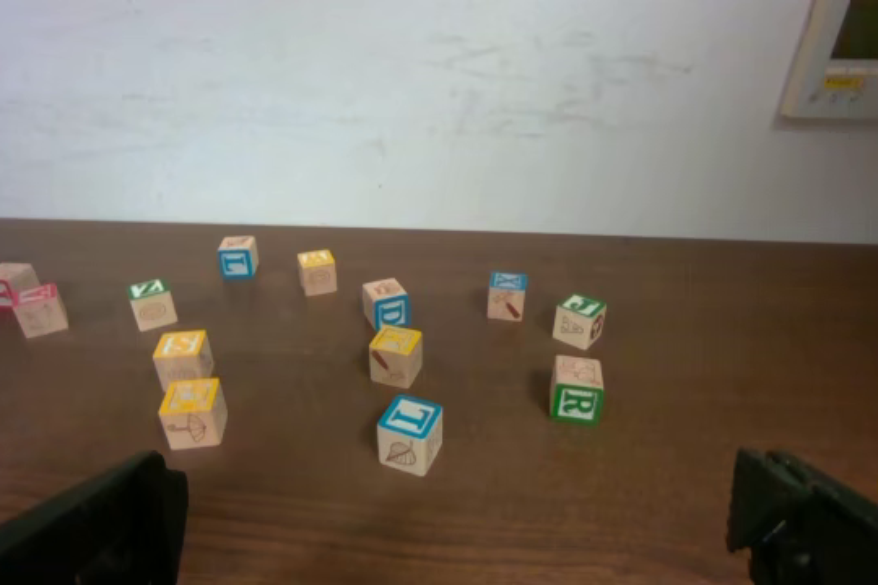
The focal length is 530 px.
Which is it in the photo: is the wooden cube located at (194, 411) to the left or to the right of the green-faced cube located at (581, 311)? Answer: left
If the green-faced cube located at (581, 311) were slid to the wooden cube located at (194, 411), which way would it move in the image, down or up? Answer: down
Hey, if I nudge the gripper 0.3 m forward, are the fingertips going to end up past the wooden cube located at (194, 411)? Answer: yep
